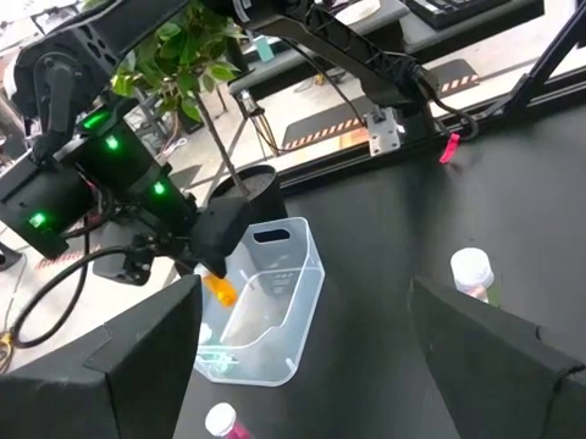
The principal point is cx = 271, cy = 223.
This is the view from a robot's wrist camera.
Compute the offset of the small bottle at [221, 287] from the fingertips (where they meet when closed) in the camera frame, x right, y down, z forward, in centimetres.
[-6.9, 5.6, 35.1]

